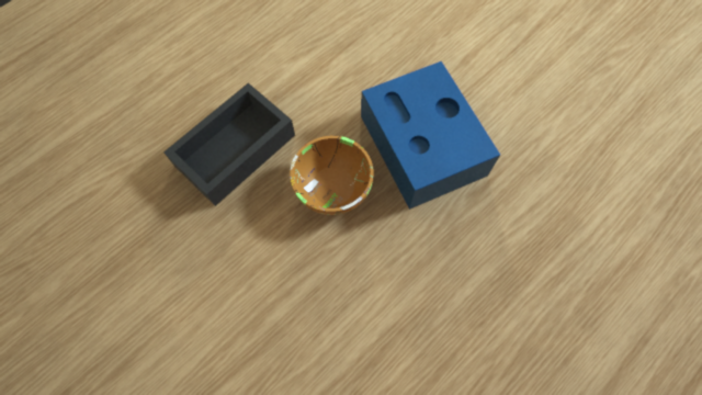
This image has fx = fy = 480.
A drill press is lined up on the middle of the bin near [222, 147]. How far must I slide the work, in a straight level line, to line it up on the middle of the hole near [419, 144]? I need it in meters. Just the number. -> 0.199
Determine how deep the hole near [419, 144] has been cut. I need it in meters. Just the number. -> 0.007
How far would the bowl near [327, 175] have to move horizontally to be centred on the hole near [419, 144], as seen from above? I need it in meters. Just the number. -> 0.091
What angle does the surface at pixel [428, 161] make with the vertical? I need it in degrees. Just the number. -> 90
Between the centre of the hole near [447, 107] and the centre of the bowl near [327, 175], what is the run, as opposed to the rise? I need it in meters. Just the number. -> 0.137
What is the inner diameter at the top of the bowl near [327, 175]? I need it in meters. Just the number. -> 0.078
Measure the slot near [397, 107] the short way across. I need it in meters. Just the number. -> 0.017
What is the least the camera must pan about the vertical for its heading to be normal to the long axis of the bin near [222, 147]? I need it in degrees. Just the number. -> 47
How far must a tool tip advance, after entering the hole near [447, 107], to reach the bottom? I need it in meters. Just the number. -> 0.009
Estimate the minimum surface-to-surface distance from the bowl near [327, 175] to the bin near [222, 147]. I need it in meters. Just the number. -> 0.034
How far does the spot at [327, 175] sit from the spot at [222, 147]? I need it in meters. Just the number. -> 0.121
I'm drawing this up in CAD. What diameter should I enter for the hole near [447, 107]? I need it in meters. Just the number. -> 0.025
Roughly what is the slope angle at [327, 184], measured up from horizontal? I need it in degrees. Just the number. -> 0
